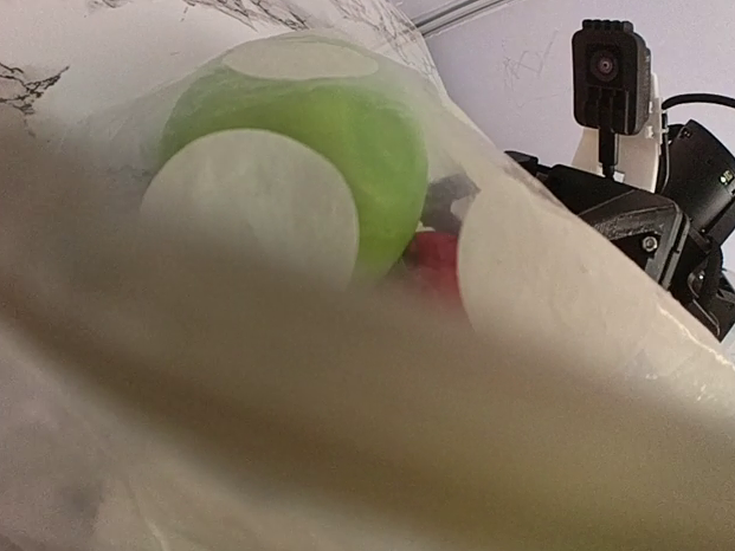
[request] Range to the surface at (638, 64)?
[reply] Looks like 133 millimeters.
[request] How far away from the viewer does the surface at (579, 111) sit?
[reply] Depth: 173 millimeters.
[request] How far is the surface at (579, 111) away from the surface at (110, 57)?
[reply] About 207 millimeters.
[request] From where this photo was taken, how far away is the surface at (701, 221)?
[reply] It's about 180 millimeters away.
[request] Of the surface at (110, 57) and the surface at (522, 63), which one is farther from the camera?
[reply] It would be the surface at (522, 63).
[request] Can you measure the surface at (701, 221) to the surface at (636, 103)?
[reply] That's roughly 96 millimeters.
[request] Estimate how far from the lens the surface at (174, 44) is.
[reply] It's 128 millimeters away.
[request] From where this photo was taken, how far away is the surface at (636, 103)?
[reply] It's about 143 millimeters away.
